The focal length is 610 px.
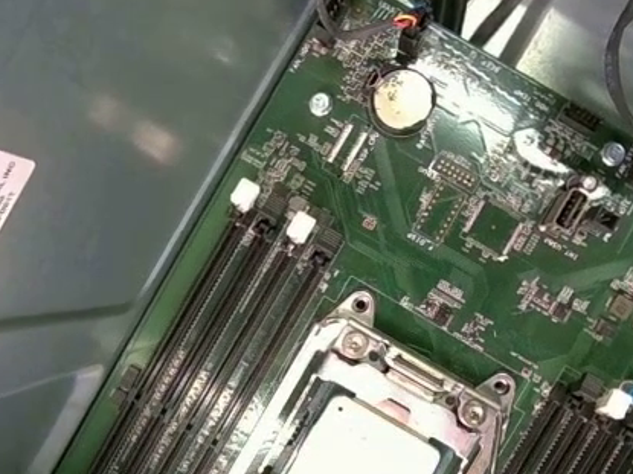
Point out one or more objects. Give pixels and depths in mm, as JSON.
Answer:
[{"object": "grey case wall", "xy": [162, 95], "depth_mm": 144}, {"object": "green circuit board", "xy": [574, 326], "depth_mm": 200}]

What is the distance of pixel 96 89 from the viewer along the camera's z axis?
116mm

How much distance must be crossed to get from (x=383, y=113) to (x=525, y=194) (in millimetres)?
55

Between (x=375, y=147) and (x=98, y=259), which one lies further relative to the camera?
(x=375, y=147)

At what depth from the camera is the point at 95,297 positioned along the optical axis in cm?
16.9

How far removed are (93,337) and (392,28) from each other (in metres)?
0.140

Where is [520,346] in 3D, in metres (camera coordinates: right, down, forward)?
(0.070, 0.037, 0.200)

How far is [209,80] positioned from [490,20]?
11.4 centimetres

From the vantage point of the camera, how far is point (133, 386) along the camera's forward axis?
0.207 metres

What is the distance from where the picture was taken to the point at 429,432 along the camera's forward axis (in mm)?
193

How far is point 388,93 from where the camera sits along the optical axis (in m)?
0.204

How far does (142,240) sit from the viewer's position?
7.13 inches

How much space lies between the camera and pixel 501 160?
205 mm

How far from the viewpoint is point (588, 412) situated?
19.0 cm

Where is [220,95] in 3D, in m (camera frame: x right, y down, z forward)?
(-0.027, -0.040, 0.179)

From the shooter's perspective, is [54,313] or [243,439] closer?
[54,313]

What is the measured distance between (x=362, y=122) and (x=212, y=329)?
0.087 metres
